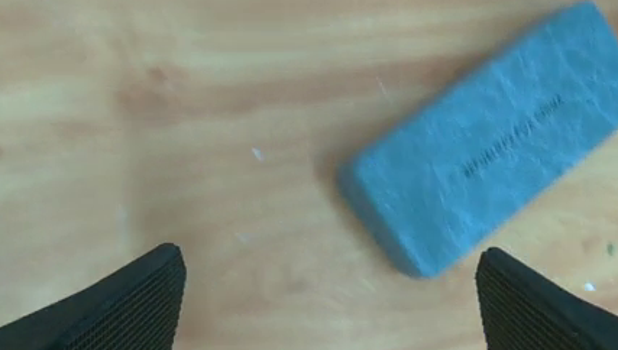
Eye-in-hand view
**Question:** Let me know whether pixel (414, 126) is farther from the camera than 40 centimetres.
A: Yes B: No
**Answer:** B

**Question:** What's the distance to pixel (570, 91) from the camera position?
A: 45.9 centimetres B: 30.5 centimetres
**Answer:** B

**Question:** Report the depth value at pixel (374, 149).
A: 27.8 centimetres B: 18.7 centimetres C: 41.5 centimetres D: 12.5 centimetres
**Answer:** A

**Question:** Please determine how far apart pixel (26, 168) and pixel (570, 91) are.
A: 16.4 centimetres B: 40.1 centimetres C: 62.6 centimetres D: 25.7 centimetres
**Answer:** D

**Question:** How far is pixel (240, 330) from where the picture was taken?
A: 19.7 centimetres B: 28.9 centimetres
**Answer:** B

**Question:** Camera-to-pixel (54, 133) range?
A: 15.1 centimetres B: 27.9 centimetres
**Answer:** B

